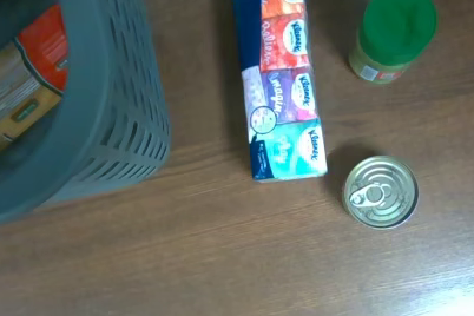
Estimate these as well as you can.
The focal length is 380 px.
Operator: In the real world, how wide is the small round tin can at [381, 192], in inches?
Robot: about 2.9in
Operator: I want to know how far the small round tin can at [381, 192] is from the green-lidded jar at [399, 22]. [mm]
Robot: about 162mm
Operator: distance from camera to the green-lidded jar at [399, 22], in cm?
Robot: about 34.6cm
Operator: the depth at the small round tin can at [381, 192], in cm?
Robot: about 39.5cm
